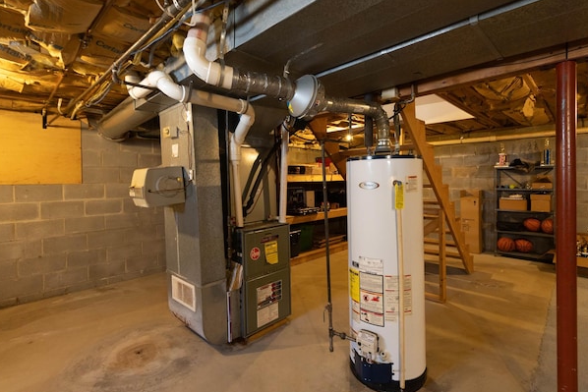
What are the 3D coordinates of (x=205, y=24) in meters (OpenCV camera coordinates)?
(-0.41, -0.80, 1.37)

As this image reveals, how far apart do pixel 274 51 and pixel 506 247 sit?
4957 mm

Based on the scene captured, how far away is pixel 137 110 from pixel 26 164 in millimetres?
1814

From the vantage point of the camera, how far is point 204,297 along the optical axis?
2.26 metres

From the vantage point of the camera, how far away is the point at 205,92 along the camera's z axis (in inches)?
77.9

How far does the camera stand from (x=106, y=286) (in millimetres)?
3753

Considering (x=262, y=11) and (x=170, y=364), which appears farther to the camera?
(x=170, y=364)

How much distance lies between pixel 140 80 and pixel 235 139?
835 mm

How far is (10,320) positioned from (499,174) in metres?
6.67

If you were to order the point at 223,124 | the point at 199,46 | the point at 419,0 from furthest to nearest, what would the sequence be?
the point at 223,124 → the point at 199,46 → the point at 419,0

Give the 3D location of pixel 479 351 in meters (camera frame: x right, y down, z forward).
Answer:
(1.39, 1.16, 2.18)

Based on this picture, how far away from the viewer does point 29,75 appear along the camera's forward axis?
237cm

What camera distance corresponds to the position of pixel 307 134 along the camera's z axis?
5.11 metres

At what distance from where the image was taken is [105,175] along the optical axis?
3.79m

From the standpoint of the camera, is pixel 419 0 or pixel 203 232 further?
pixel 203 232

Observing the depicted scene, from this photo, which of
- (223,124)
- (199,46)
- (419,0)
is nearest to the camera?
(419,0)

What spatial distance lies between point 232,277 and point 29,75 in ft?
7.46

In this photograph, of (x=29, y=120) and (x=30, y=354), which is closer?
(x=30, y=354)

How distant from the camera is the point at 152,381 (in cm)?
196

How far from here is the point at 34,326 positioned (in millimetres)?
2762

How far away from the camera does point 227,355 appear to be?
7.30 ft

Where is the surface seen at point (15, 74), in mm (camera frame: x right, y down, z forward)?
(-2174, -953, 2335)

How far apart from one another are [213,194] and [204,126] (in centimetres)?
52
